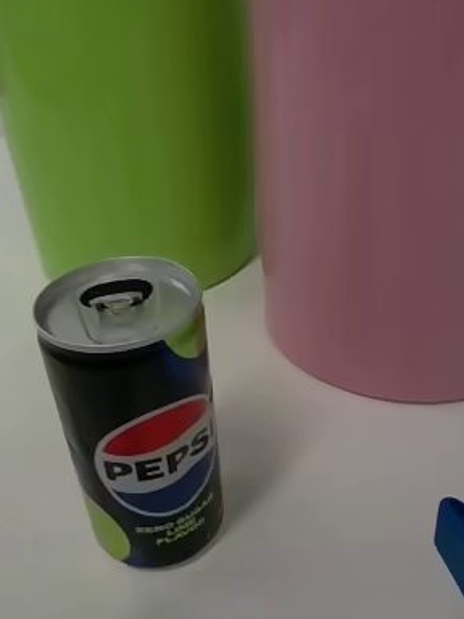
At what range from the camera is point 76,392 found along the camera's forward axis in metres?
0.181

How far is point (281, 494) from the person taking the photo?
0.833ft

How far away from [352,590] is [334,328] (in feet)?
0.385

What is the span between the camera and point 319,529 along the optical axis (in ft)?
0.782

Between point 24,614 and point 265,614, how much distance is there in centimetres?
8.4

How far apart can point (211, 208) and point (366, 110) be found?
147 millimetres

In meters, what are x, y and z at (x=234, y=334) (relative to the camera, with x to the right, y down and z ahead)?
(0.001, 0.014, 0.350)

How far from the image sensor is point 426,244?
0.832 ft

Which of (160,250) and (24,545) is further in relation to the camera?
(160,250)

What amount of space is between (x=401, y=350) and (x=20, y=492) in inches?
6.93

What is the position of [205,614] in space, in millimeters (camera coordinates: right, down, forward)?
(-9, 105, 211)

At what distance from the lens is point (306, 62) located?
239 millimetres

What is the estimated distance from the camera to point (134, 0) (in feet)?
0.962

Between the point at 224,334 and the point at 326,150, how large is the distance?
0.131 metres

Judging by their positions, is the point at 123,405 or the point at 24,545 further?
the point at 24,545

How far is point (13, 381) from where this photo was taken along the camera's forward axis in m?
0.325

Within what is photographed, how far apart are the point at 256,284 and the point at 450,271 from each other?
153 millimetres

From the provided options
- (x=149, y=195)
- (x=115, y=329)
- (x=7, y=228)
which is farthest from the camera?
(x=7, y=228)

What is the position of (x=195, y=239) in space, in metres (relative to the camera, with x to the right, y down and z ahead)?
(-0.021, -0.040, 0.371)

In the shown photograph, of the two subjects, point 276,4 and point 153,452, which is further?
point 276,4

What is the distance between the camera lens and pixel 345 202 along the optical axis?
25.8cm

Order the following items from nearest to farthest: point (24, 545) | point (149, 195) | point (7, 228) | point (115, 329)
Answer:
point (115, 329)
point (24, 545)
point (149, 195)
point (7, 228)

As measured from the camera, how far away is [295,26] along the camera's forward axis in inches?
9.27
